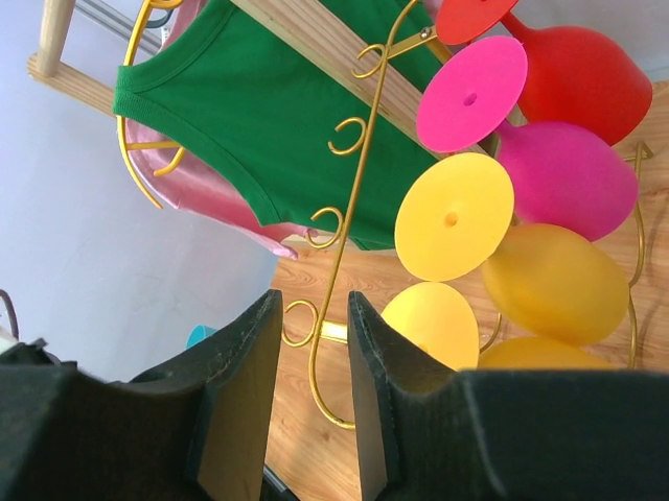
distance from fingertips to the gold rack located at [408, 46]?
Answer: Around 9.9 inches
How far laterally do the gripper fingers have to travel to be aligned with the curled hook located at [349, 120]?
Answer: 0.8 inches right
